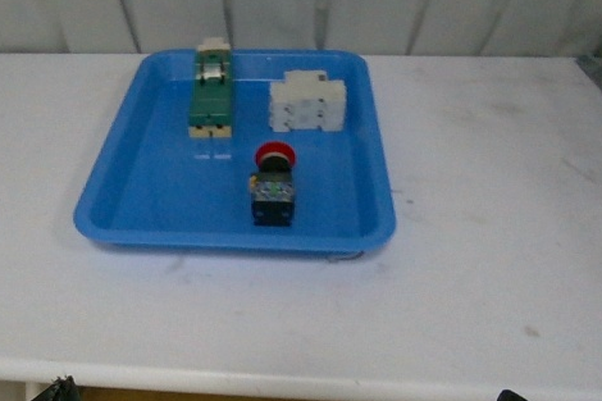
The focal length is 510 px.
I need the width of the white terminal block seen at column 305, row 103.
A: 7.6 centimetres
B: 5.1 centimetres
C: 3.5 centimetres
A
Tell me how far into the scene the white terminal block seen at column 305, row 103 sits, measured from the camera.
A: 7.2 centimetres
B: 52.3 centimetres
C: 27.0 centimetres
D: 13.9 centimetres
B
